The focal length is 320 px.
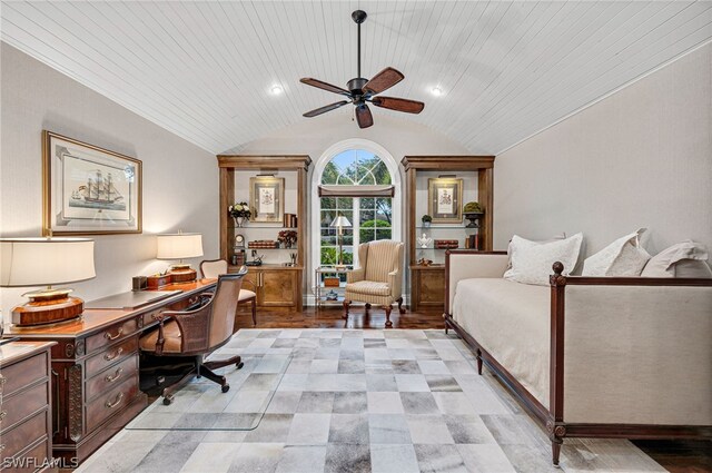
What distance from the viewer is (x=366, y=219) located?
5578mm

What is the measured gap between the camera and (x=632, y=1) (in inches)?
79.6

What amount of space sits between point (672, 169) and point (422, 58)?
2371 mm

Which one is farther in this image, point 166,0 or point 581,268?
point 581,268

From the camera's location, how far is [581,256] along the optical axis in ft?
9.72

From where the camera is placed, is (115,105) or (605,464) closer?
(605,464)

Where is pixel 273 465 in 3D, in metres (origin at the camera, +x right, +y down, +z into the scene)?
(-0.45, 1.24, 1.71)

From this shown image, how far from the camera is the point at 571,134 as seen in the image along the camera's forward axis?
3209 mm

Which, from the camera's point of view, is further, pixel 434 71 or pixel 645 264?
pixel 434 71

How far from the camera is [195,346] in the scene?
2340 millimetres

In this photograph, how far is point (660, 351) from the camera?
1625 mm

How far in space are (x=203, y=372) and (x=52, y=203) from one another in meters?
1.67

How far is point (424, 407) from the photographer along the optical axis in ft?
7.42

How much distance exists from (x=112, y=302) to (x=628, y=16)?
4263 mm

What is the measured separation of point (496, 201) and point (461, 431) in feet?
12.4

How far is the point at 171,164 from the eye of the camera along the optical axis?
3846 millimetres

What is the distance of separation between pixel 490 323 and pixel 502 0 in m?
2.50

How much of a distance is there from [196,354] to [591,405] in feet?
8.33

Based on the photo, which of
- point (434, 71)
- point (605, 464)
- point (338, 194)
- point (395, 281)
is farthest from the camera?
point (338, 194)

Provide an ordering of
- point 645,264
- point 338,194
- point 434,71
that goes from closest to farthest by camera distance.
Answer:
point 645,264, point 434,71, point 338,194

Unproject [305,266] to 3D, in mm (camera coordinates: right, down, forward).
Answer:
(-838, 497, 5227)

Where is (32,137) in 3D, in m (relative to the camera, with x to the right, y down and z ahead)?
(-2.19, -0.67, 2.14)

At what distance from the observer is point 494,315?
2506mm
